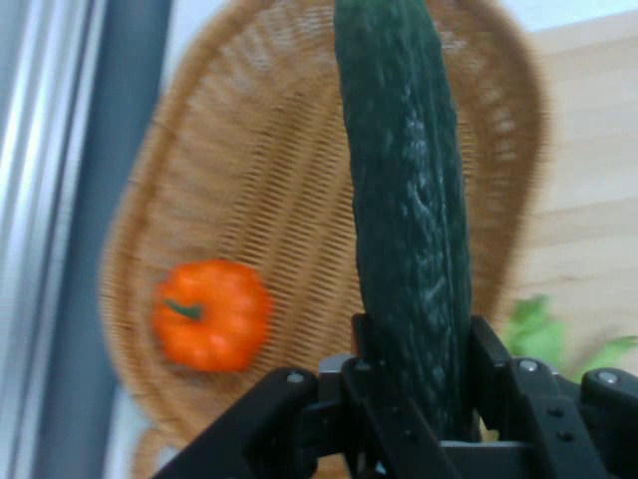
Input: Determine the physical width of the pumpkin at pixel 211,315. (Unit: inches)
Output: 3.2 in
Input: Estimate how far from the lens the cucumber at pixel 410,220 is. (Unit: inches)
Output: 6.0 in
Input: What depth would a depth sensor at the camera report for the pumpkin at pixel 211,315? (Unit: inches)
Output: 16.4 in
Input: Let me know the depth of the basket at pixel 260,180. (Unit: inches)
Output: 18.7 in
